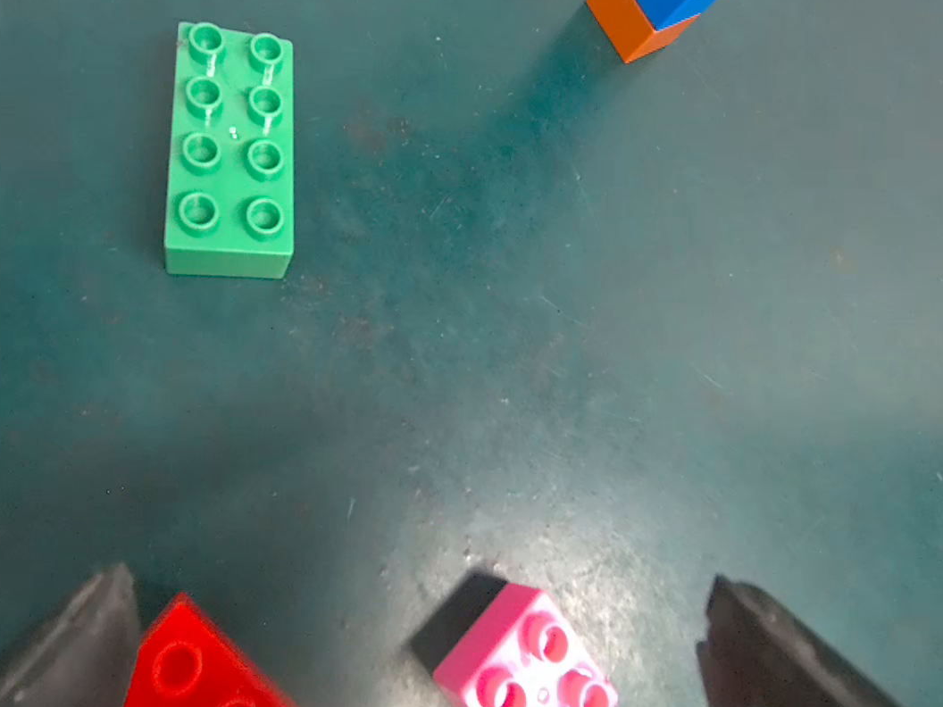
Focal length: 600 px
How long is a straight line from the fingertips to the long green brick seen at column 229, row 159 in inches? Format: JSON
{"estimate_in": 4}
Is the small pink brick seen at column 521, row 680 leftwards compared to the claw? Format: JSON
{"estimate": false}
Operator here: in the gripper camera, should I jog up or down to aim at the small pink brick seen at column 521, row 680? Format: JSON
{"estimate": "down"}
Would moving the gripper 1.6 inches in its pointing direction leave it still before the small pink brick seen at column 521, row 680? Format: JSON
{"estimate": false}
